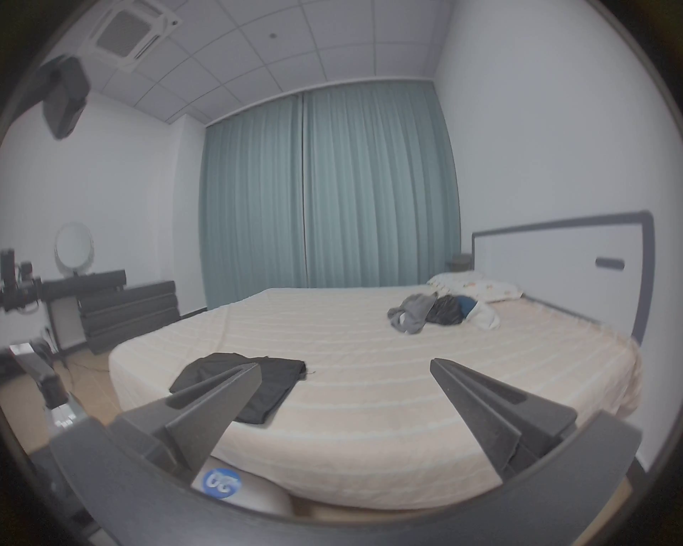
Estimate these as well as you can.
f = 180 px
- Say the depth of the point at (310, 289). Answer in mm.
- 1679 millimetres
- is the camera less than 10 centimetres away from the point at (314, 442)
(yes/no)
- no
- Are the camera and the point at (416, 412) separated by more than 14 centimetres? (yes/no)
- yes
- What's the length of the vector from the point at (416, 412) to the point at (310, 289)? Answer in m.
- 1.449 metres
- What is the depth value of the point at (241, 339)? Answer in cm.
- 65.5 centimetres
